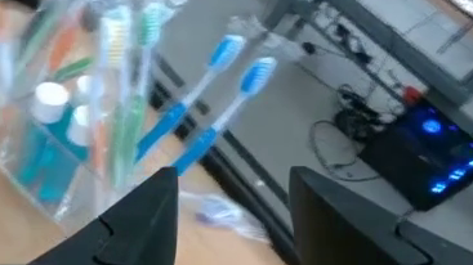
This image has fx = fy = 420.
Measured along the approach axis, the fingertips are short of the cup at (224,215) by 25.3 cm.
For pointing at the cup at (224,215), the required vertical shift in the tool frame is down.
